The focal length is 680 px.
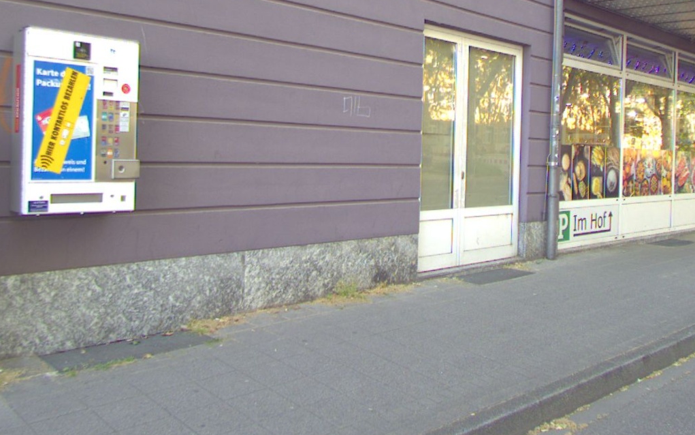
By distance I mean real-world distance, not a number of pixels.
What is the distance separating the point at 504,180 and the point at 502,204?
0.95 ft

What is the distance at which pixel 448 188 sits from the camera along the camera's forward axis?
708cm

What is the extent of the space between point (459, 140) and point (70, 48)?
4309 mm

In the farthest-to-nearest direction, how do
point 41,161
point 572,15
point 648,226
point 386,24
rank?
point 648,226 → point 572,15 → point 386,24 → point 41,161

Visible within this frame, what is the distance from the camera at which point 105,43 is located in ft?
13.2

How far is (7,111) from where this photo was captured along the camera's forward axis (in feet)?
12.9

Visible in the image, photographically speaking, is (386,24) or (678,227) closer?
(386,24)

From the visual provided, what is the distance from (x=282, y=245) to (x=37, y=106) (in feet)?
7.27

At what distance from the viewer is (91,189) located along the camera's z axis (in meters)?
4.04

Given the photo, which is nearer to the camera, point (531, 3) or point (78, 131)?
point (78, 131)

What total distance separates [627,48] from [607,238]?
3872mm

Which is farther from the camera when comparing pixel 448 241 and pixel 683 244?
pixel 683 244

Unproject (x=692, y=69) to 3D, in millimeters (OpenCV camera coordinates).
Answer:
(6862, -2836, 13254)

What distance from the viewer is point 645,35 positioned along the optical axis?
1020 centimetres

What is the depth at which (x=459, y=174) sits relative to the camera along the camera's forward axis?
7.17m

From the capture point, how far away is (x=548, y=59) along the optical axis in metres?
8.03

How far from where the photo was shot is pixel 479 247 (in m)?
7.50

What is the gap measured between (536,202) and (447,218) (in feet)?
5.00

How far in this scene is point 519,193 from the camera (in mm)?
8002

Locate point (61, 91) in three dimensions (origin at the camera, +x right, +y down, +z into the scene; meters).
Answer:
(-1.65, -0.70, 3.85)

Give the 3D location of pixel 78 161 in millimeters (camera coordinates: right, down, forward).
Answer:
(-1587, -320, 3968)

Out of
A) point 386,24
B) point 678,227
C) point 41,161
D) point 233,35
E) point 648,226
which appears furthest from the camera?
point 678,227

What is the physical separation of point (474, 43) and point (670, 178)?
5553 millimetres
